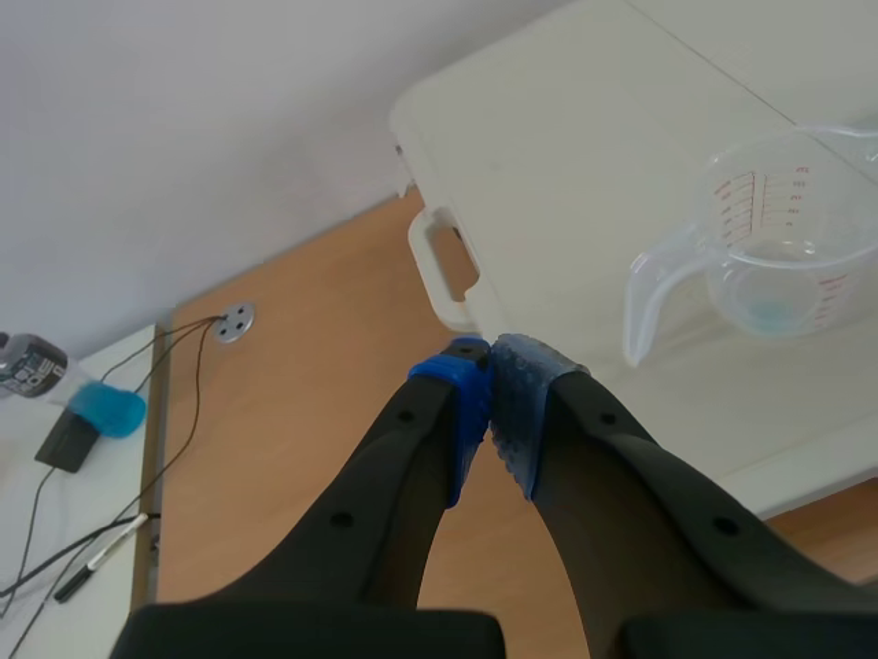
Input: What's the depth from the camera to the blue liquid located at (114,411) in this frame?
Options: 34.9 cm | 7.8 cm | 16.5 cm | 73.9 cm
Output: 73.9 cm
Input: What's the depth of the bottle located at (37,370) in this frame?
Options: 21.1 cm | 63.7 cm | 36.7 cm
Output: 63.7 cm
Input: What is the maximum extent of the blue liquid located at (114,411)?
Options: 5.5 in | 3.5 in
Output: 3.5 in
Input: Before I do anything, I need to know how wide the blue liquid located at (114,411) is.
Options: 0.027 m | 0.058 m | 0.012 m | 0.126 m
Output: 0.058 m
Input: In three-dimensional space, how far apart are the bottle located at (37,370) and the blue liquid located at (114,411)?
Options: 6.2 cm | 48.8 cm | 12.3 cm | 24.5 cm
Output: 12.3 cm
